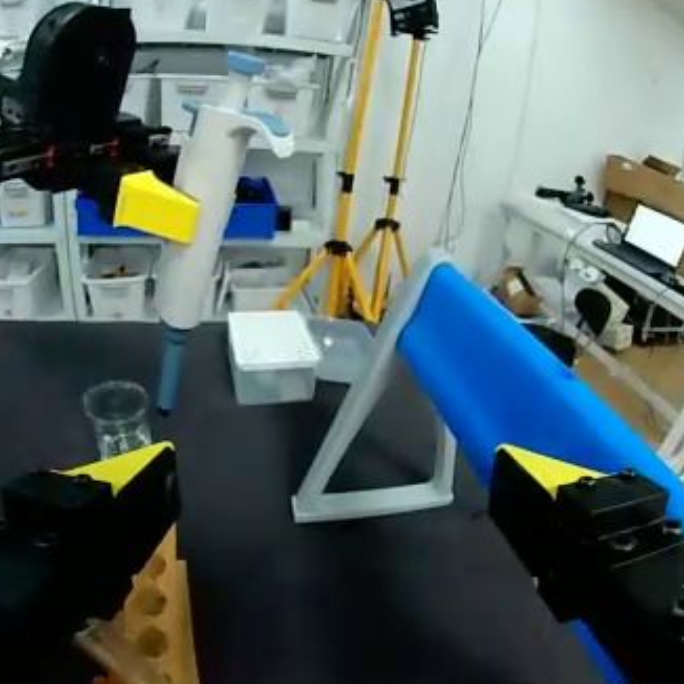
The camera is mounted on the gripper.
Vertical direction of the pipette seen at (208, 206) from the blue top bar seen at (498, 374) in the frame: up
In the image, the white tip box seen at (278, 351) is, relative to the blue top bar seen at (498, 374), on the left.
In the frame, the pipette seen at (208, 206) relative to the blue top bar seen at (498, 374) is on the left.
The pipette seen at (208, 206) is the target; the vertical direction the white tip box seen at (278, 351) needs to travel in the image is up.
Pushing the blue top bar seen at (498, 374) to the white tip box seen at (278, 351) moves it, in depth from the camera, farther
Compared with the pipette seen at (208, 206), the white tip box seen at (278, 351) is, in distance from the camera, farther.
